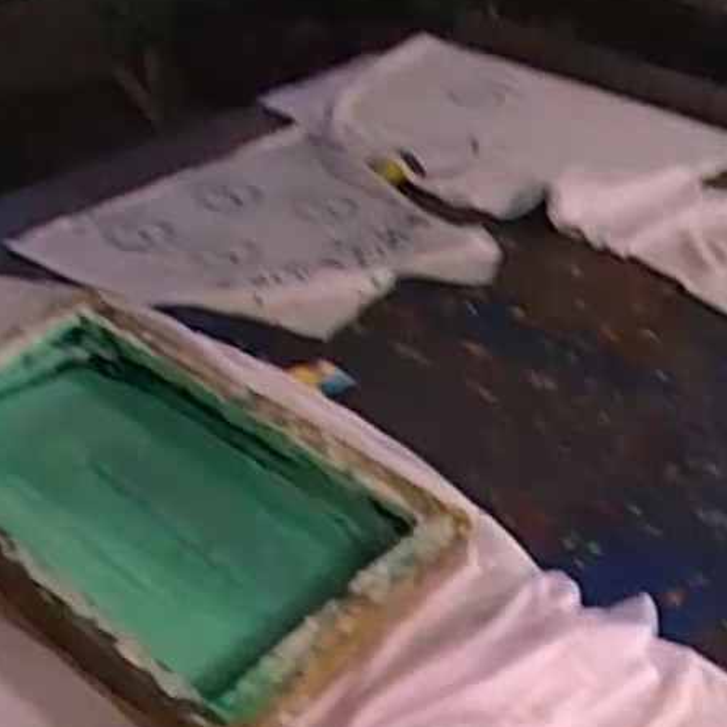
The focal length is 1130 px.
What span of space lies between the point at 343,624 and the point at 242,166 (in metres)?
0.714

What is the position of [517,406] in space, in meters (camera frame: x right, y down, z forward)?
(0.129, 0.036, 0.942)

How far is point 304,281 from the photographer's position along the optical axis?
1038mm

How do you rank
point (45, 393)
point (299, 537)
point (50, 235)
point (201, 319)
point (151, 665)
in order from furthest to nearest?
1. point (50, 235)
2. point (201, 319)
3. point (45, 393)
4. point (299, 537)
5. point (151, 665)

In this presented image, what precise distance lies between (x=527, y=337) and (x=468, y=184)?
0.276 metres

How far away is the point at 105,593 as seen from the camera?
0.755m

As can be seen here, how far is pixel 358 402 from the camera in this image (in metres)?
0.945

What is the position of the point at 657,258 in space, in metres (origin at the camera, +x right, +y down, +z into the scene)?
(0.297, -0.106, 1.137)

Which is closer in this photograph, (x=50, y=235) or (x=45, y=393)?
(x=45, y=393)

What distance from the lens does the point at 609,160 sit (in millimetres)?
1419

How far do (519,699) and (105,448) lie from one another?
373 millimetres

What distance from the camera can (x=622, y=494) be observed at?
2.881 feet

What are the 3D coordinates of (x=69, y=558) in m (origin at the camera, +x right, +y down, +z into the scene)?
(-0.202, 0.135, 0.779)

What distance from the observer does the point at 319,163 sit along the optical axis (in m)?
1.259

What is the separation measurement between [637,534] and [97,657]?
1.376 ft

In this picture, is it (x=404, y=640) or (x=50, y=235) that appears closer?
(x=404, y=640)

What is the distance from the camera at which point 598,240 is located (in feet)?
3.835

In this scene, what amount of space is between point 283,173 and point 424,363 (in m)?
0.373

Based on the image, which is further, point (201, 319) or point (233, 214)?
point (233, 214)

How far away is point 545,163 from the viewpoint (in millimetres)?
1452

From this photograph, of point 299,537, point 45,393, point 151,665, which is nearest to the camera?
point 151,665

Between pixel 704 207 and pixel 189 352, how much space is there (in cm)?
60.8

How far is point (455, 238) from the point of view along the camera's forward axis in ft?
3.795
